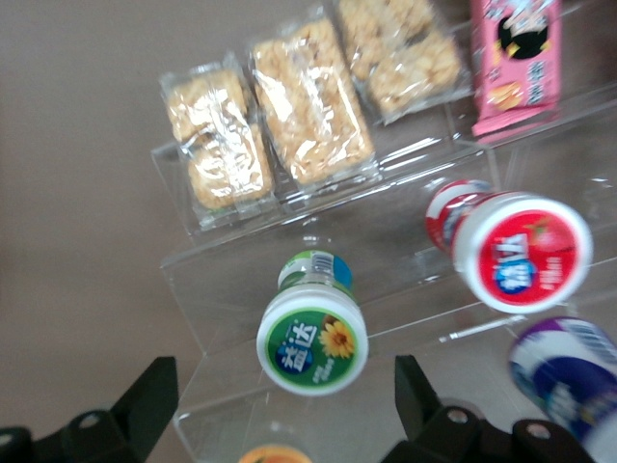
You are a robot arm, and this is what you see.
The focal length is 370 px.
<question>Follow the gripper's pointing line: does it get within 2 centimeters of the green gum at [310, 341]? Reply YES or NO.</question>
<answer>YES.</answer>
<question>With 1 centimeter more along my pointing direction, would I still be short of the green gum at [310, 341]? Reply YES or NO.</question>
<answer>YES.</answer>
